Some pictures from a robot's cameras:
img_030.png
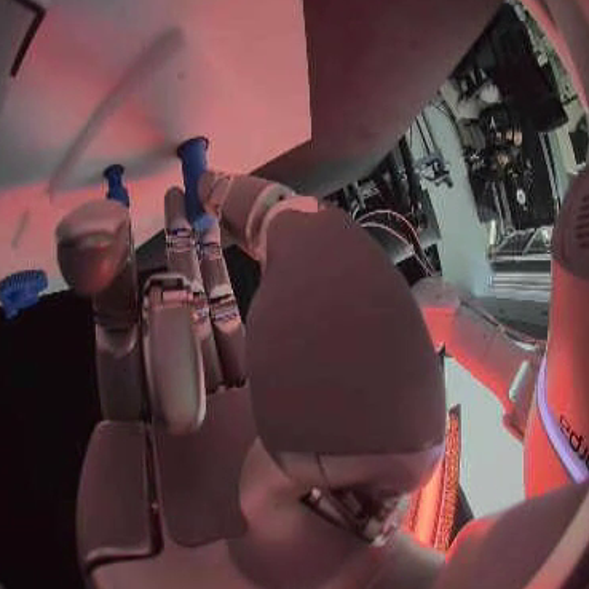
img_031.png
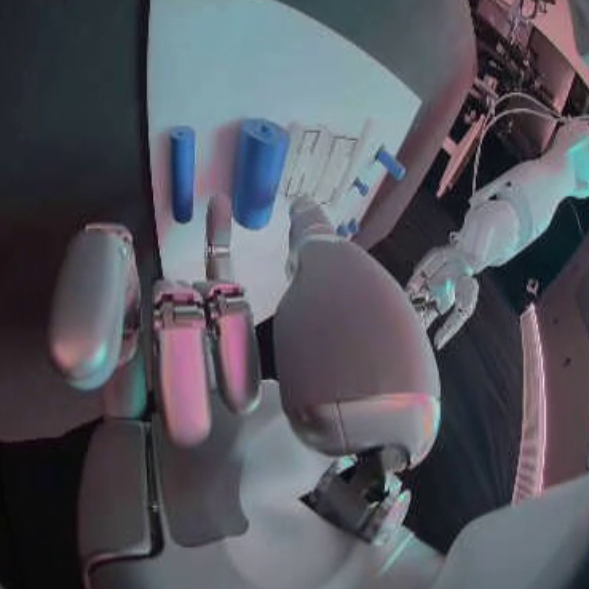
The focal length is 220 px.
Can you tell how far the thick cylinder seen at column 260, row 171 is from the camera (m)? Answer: 0.122 meters.
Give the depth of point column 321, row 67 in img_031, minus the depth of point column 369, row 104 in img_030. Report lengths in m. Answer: -0.055 meters.
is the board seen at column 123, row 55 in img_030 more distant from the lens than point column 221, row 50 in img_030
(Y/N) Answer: N.
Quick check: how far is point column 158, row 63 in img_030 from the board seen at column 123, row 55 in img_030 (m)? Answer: 0.016 meters.
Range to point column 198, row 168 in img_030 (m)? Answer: 0.104 meters.
